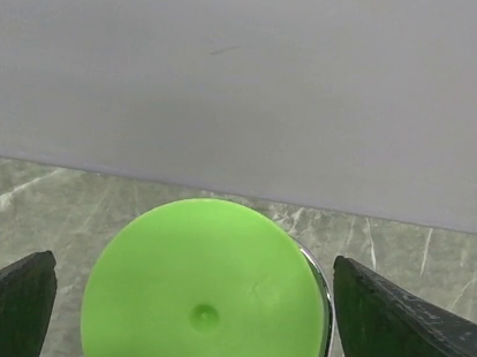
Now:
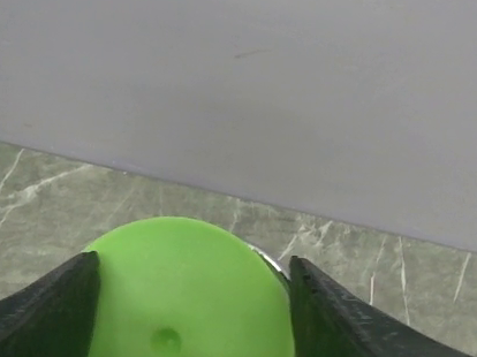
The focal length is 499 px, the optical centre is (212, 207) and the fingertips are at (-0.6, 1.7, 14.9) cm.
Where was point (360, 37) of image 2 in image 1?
[329, 31]
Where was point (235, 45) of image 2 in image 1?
[211, 43]
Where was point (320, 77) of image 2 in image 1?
[292, 71]
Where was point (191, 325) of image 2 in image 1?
[228, 300]
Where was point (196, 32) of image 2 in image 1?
[172, 32]
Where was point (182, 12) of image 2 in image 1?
[159, 12]
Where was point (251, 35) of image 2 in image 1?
[227, 32]
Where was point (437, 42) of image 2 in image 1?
[400, 32]
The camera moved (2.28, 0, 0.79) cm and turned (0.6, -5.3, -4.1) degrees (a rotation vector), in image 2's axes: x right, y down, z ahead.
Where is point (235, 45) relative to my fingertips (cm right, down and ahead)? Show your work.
Match in image 1: (211, 43)
Lens distortion: small
Corrected for the turn = (211, 43) rotated by (-0.6, 5.3, 4.1) degrees = (269, 50)
Shift in x = 269 - 235 = 34 px
Pixels from centre = 269 - 212 = 57 px
Depth = (focal length * move right - pixels from centre * move ahead) / shift = (499 * 2.28 - 57 * 0.79) / 34 = (1137.72 - 45.03) / 34 = 1092.69 / 34 = 32.1 cm
Right of the camera = (x - centre x) * depth / focal length = (235 - 212) * 32.1 / 499 = 1.5 cm
Down from the camera = (y - centre y) * depth / focal length = (45 - 207) * 32.1 / 499 = -10.4 cm
Offset = (right, down, depth) - fingertips = (1.5, -10.4, 32.1) - (-0.6, 1.7, 14.9) = (2.1, -12.1, 17.2) cm
Between the fingers? no
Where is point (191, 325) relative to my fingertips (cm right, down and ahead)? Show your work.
Match in image 1: (228, 300)
Lens distortion: small
Corrected for the turn = (228, 300) rotated by (-0.6, 5.3, 4.1) degrees = (268, 309)
Shift in x = 268 - 191 = 77 px
Pixels from centre = 268 - 212 = 56 px
Depth = (focal length * move right - pixels from centre * move ahead) / shift = (499 * 2.28 - 56 * 0.79) / 77 = (1137.72 - 44.24) / 77 = 1093.48 / 77 = 14.2 cm
Right of the camera = (x - centre x) * depth / focal length = (191 - 212) * 14.2 / 499 = -0.6 cm
Down from the camera = (y - centre y) * depth / focal length = (325 - 207) * 14.2 / 499 = 3.4 cm
Offset = (right, down, depth) - fingertips = (-0.6, 3.4, 14.2) - (-0.6, 1.7, 14.9) = (0.0, 1.7, -0.7) cm
Between the fingers? yes
